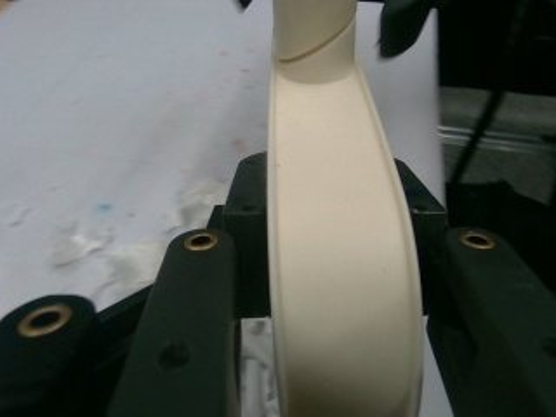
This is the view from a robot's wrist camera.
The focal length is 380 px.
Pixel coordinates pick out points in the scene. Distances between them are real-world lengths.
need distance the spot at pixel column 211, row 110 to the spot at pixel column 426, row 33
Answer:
Around 24.1 centimetres.
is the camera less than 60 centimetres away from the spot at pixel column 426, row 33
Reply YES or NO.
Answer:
YES.
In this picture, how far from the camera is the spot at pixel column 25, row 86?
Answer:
Around 36.1 centimetres.
